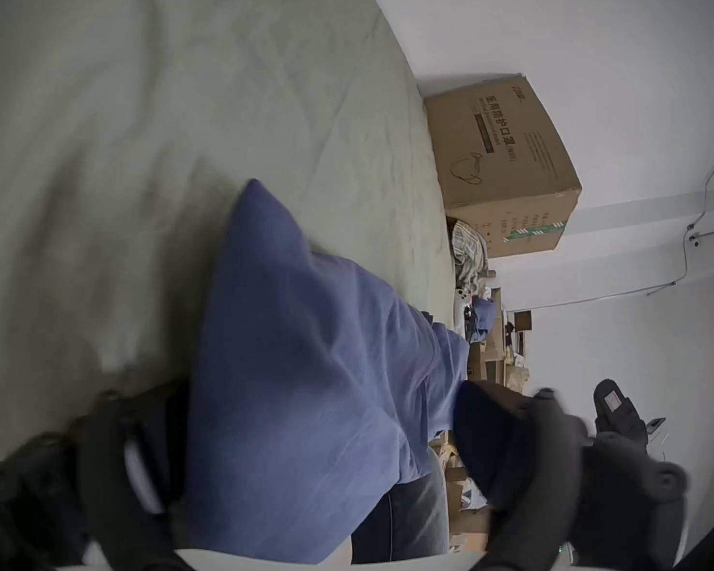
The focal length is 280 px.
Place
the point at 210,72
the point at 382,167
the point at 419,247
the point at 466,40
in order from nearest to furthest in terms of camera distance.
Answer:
the point at 210,72, the point at 382,167, the point at 419,247, the point at 466,40

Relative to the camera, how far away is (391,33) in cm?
62.1

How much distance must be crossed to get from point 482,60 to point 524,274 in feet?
8.03

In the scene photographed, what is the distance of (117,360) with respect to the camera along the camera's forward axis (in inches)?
2.28

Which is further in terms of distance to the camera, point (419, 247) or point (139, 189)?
point (419, 247)

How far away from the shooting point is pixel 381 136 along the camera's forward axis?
11.74 inches

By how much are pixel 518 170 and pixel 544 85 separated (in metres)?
0.58

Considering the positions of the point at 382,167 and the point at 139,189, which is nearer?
the point at 139,189

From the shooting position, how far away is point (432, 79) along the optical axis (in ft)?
2.96

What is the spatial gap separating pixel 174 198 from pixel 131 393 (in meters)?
0.07

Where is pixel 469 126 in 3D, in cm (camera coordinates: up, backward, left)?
(58.7, -87.4, -44.2)

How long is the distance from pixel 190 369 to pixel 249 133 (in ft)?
0.35

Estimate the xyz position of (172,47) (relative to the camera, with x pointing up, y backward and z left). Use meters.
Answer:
(0.095, -0.064, 0.073)

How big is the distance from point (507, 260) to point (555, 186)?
2220 mm

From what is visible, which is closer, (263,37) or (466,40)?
(263,37)

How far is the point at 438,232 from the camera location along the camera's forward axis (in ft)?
2.02

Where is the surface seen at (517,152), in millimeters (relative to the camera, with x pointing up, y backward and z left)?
(436, -772, -562)

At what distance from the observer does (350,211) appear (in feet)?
0.66

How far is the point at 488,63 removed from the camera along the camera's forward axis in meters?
0.78

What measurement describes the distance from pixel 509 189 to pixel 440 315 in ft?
1.74

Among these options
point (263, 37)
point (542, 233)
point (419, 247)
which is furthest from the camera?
point (542, 233)

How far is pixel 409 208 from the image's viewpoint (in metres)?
0.38

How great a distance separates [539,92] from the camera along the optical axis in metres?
0.86
